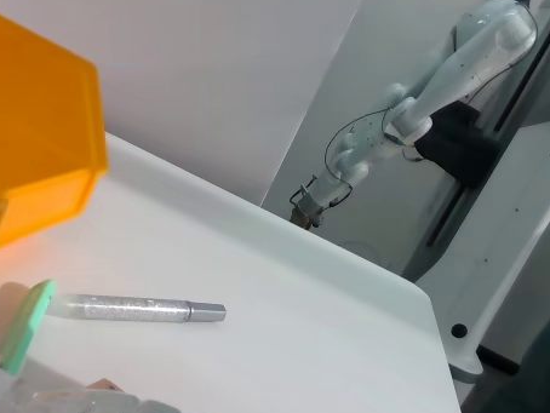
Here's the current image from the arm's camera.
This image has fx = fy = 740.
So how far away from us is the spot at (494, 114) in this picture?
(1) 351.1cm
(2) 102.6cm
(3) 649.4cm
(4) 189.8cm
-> 4
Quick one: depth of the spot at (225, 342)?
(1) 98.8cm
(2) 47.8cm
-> 2
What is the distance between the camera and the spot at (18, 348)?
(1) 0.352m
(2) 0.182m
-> 1
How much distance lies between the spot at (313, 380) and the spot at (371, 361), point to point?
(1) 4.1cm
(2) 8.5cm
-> 2
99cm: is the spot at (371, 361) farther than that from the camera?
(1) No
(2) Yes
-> 1
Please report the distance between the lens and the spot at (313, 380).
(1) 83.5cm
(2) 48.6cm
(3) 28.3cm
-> 2
